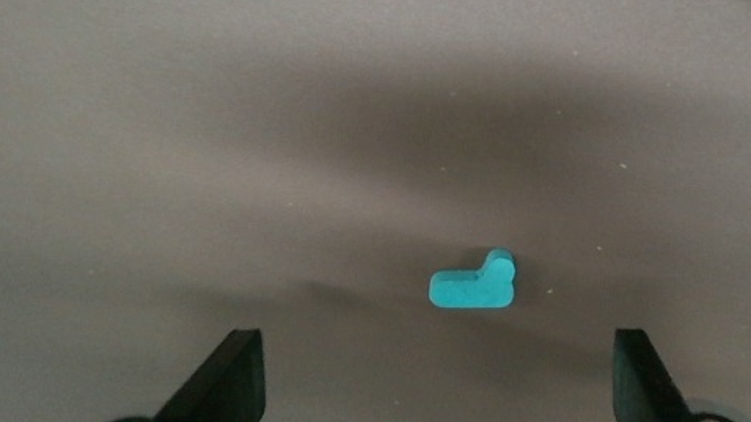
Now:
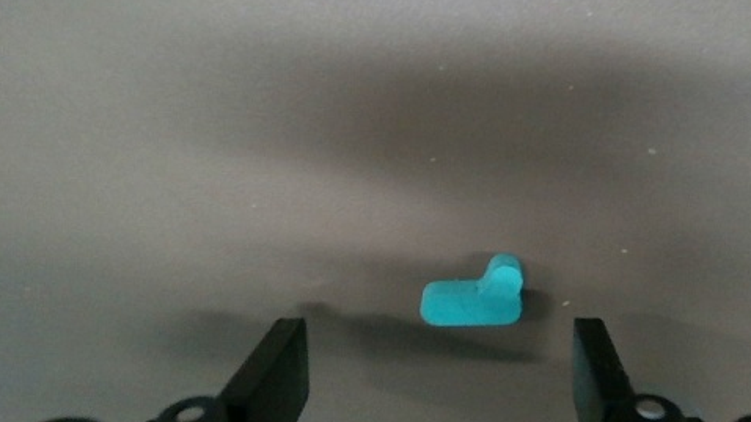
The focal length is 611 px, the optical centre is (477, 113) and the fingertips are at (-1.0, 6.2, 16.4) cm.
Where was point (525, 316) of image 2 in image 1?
[517, 300]
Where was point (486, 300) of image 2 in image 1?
[484, 287]
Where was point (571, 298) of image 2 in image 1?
[554, 287]
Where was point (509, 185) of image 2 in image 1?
[504, 191]
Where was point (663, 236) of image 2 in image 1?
[633, 236]
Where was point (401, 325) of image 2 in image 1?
[409, 306]
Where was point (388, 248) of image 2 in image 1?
[393, 240]
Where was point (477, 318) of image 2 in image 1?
[477, 301]
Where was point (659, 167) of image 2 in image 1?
[629, 179]
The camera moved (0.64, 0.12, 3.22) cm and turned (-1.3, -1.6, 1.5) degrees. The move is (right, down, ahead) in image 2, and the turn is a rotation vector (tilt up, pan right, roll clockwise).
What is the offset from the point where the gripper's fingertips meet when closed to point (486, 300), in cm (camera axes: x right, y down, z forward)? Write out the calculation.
Same point in image 1: (484, 287)
Lens distortion: small
With the camera's turn undone = (484, 287) rotated by (1.3, 1.6, -1.5) degrees = (505, 272)
Shift in y = 272 - 300 = -28 px
Pixels from centre = 272 - 113 = 159 px
Depth = (focal length * move down - pixels from centre * move ahead) / shift = (611 * 0.12 - 159 * 3.22) / (-28) = (73.32 - 511.98) / (-28) = -438.66 / (-28) = 15.7 cm
Right of the camera = (x - centre x) * depth / focal length = (486 - 477) * 15.7 / 611 = 0.2 cm
Down from the camera = (y - centre y) * depth / focal length = (300 - 113) * 15.7 / 611 = 4.8 cm
From the fingertips = (right, down, depth) - fingertips = (0.2, 4.8, 15.7) - (-1.0, 6.2, 16.4) = (1.2, -1.4, -0.7) cm
Is that point where the fingertips would close? maybe
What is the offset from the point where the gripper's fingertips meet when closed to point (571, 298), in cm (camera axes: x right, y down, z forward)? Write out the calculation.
Same point in image 1: (554, 287)
Lens distortion: small
With the camera's turn undone = (554, 287) rotated by (1.3, 1.6, -1.5) degrees = (575, 270)
Shift in y = 270 - 298 = -28 px
Pixels from centre = 270 - 113 = 157 px
Depth = (focal length * move down - pixels from centre * move ahead) / shift = (611 * 0.12 - 157 * 3.22) / (-28) = (73.32 - 505.54) / (-28) = -432.22 / (-28) = 15.4 cm
Right of the camera = (x - centre x) * depth / focal length = (571 - 477) * 15.4 / 611 = 2.4 cm
Down from the camera = (y - centre y) * depth / focal length = (298 - 113) * 15.4 / 611 = 4.7 cm
From the fingertips = (right, down, depth) - fingertips = (2.4, 4.7, 15.4) - (-1.0, 6.2, 16.4) = (3.4, -1.5, -1.0) cm
Is that point where the fingertips would close? maybe
